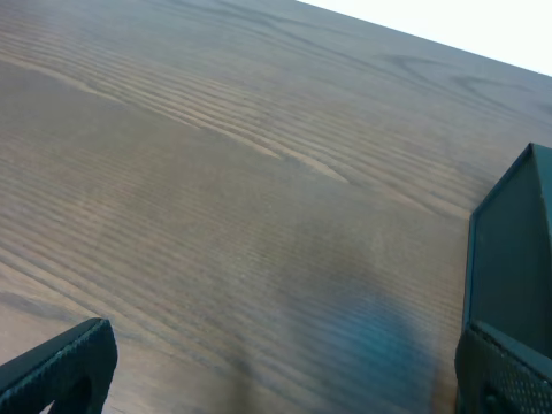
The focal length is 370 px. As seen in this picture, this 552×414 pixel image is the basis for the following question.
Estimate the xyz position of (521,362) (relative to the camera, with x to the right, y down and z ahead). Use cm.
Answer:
(4.7, 3.0, 7.0)

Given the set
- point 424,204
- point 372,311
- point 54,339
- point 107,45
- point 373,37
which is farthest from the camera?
point 373,37

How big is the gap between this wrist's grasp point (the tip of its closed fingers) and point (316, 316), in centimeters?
14.8

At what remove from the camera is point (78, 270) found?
237 millimetres

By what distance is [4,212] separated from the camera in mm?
259

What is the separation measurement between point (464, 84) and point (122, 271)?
44.6cm

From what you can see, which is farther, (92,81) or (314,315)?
(92,81)

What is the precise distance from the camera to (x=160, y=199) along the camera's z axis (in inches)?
11.15

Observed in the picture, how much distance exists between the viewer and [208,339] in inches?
8.62

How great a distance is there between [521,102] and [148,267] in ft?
1.54

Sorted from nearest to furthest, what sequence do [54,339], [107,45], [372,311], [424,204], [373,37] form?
[54,339] < [372,311] < [424,204] < [107,45] < [373,37]

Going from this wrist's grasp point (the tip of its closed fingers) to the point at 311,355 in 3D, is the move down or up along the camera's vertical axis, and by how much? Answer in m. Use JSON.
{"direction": "down", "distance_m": 0.054}

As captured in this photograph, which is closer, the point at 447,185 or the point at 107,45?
the point at 447,185

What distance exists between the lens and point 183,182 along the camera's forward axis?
0.30m

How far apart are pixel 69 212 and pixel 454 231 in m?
0.29

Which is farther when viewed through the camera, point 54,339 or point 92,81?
point 92,81

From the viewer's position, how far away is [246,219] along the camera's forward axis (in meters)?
0.28

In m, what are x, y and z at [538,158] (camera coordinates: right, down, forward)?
(0.168, -0.031, 0.233)

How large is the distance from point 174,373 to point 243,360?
0.04 metres

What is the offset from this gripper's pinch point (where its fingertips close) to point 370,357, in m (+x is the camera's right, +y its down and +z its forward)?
(0.056, 0.057, 0.128)

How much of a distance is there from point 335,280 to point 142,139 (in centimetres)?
20.1

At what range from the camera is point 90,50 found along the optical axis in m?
0.41

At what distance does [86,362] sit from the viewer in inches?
3.31

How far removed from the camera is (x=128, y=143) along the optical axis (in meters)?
0.32

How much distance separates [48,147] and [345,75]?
31.8 centimetres

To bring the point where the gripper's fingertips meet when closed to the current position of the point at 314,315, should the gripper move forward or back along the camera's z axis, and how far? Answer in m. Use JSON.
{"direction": "forward", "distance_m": 0.141}

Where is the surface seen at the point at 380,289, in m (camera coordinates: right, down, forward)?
(0.071, 0.057, 0.255)
